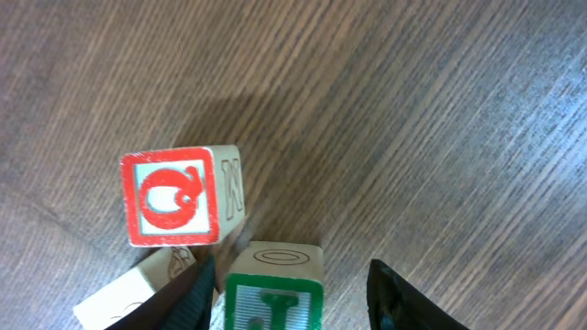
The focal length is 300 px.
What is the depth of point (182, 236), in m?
0.090
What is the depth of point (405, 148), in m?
0.111
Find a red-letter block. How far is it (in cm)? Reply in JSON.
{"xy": [182, 182], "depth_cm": 8.9}
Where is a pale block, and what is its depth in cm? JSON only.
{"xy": [276, 276], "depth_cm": 8.7}
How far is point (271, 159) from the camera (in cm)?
11.7
